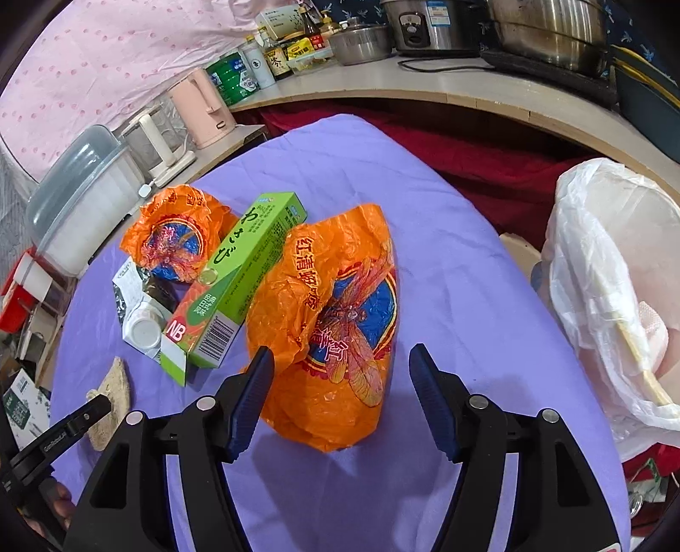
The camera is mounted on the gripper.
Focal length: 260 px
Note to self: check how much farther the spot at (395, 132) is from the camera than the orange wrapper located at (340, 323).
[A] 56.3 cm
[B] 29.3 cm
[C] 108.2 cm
B
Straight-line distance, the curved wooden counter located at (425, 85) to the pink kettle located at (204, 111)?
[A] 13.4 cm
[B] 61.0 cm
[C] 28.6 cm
B
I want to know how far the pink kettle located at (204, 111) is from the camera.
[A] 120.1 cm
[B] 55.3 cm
B
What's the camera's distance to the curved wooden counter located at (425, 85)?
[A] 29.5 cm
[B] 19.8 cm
A
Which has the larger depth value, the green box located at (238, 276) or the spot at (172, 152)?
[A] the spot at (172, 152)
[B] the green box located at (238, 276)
A
